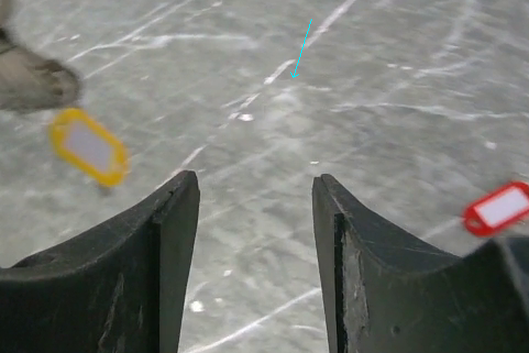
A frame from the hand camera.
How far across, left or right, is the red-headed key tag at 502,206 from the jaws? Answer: Right by 14.8 centimetres
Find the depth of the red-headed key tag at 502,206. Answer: About 27.1 centimetres
